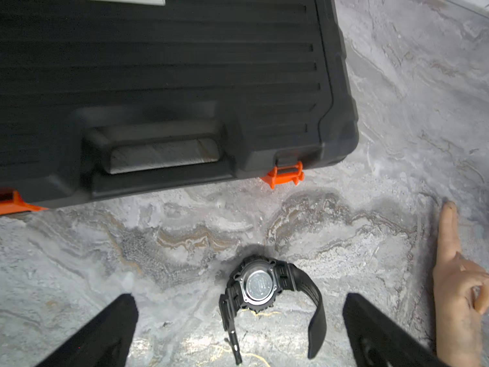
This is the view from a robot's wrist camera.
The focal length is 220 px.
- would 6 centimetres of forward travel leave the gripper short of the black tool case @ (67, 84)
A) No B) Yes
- B)
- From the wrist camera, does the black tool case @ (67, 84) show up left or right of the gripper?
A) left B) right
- A)
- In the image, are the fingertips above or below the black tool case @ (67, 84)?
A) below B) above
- A)
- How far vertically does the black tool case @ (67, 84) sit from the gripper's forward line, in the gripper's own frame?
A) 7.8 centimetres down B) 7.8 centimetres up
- B)
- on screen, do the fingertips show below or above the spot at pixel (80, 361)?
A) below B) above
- B)
